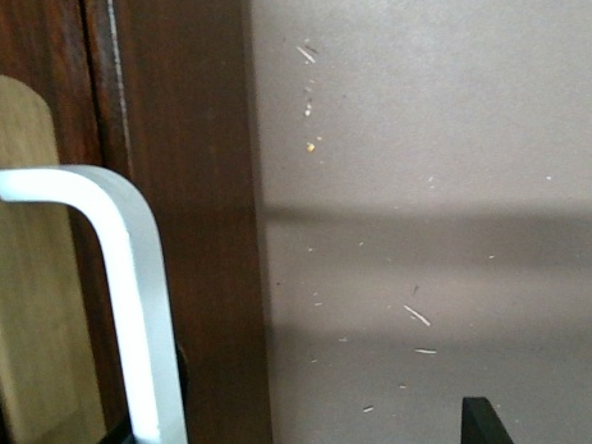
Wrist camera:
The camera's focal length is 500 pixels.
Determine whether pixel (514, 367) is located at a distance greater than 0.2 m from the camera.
Yes.
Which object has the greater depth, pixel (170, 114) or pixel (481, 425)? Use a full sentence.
Of pixel (170, 114) and pixel (481, 425), the camera is farther from pixel (170, 114).
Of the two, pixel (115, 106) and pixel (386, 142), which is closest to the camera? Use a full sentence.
Between pixel (115, 106) and pixel (386, 142), the lens is nearest to pixel (115, 106).
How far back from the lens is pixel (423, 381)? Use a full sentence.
The range from the camera to pixel (423, 381) is 0.266 m.
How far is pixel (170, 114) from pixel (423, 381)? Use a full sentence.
In the real scene, pixel (170, 114) and pixel (423, 381) are separated by 0.190 m, point to point.
